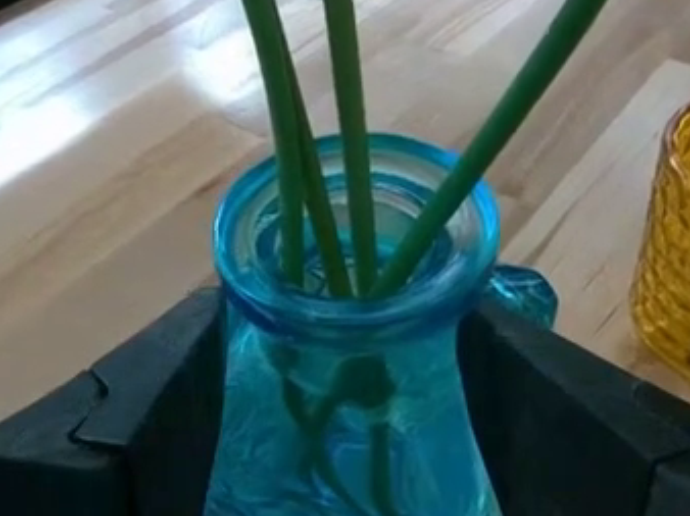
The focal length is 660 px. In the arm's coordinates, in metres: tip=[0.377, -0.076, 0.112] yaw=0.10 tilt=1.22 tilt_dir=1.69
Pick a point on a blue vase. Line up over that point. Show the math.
Blue vase: at (350, 492)
Spot straight below the gripper: (353, 325)
Error right in the picture ≈ -0.002 m
Error up in the picture ≈ -0.017 m
Picture right, in the arm's axes = (cos(yaw), sin(yaw)) = (cos(0.10), sin(0.10)) = (0.995, 0.100)
Picture up, in the arm's axes = (-sin(yaw), cos(yaw)) = (-0.100, 0.995)
Move = error right · picture right + error up · picture up = -0.002 · (0.995, 0.100) + (-0.017) · (-0.100, 0.995) = (0.000, -0.017) m
Goal = tip + move = (0.377, -0.076) + (0.000, -0.017) = (0.377, -0.093) m
Length of the move = √(0.000² + (-0.017)²) = 0.017 m
Lined up to begin with (within 0.02 m)? 0.017 < 0.02, so yes
